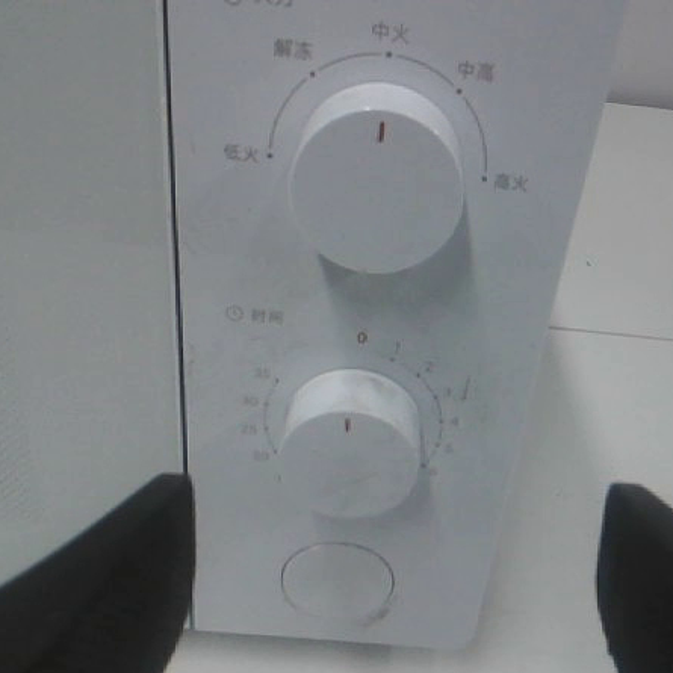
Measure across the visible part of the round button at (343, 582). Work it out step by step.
True size: about 3.6 cm
Edges: (285, 565), (389, 597)
Size in the image = sqrt((389 - 285)^2 + (597 - 565)^2) = 109 px
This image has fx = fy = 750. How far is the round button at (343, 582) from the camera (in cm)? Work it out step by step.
Distance = focal length * true size / size in the image = 750 * 3.6 / 109 = 24.8 cm
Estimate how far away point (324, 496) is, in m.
0.20
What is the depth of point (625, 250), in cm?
58.8
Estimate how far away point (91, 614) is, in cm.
8.3
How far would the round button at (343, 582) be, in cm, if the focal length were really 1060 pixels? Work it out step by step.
Distance = focal length * true size / size in the image = 1060 * 3.6 / 109 = 35.0 cm
